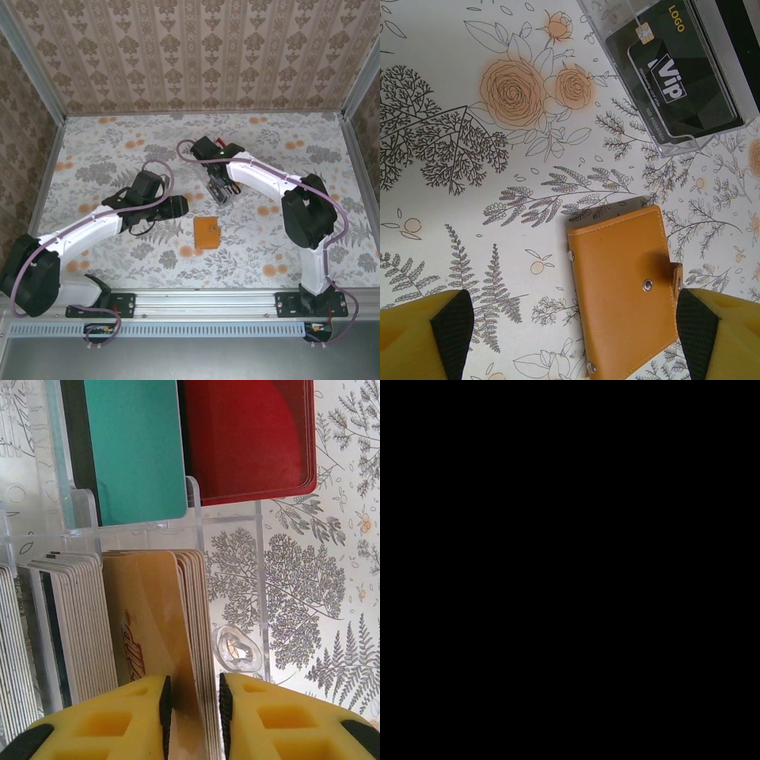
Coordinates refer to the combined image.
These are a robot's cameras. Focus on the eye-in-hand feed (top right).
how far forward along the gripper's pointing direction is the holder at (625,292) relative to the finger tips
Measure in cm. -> The approach depth from the fingertips to the holder at (625,292) is about 8.4 cm.
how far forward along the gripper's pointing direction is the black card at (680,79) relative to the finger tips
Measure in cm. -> The approach depth from the fingertips to the black card at (680,79) is about 14.1 cm.
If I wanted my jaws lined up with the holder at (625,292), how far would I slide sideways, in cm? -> The horizontal offset in the image from the tool tip to the holder at (625,292) is 3.5 cm to the right.
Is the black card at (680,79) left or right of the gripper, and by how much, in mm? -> The horizontal offset in the image from the tool tip to the black card at (680,79) is 70 mm to the right.
